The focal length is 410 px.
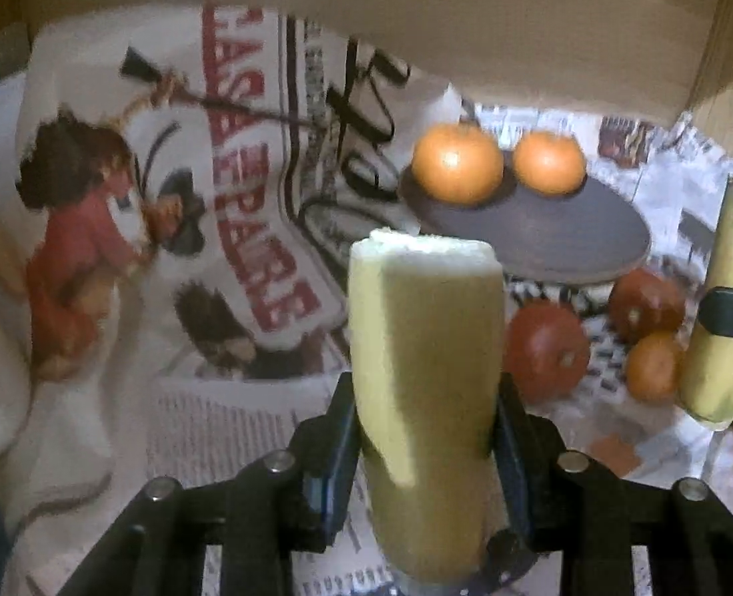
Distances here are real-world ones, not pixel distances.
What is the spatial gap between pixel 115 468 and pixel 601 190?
395 mm

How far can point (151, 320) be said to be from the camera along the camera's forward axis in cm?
21.5

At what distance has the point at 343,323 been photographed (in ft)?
0.734

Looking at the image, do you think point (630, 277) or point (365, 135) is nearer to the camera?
point (630, 277)

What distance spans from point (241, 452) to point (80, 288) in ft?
0.545

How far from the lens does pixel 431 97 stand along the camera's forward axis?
12.68 inches

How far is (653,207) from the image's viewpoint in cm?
31.6

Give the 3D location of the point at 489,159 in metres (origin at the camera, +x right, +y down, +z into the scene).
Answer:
(0.083, -0.096, 0.263)

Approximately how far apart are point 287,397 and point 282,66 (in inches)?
7.54

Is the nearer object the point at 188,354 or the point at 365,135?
the point at 188,354

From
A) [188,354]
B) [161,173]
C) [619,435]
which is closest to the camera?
[619,435]

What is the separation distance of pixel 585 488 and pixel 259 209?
260 mm

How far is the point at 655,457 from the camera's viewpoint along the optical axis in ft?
0.509

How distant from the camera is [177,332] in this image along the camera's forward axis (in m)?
0.209

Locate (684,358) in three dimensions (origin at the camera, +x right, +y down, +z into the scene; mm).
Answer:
(136, 28, 137)

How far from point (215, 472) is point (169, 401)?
1.74 inches

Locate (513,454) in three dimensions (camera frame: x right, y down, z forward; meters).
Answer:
(0.031, 0.035, 0.081)

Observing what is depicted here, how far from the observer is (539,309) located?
18.1 cm

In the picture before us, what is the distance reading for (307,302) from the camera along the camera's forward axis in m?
0.235

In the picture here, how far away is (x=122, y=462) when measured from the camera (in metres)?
0.148

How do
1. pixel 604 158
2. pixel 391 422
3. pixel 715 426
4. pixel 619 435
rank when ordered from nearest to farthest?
pixel 391 422 → pixel 715 426 → pixel 619 435 → pixel 604 158

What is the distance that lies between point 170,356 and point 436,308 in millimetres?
162

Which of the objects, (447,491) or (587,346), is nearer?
(447,491)
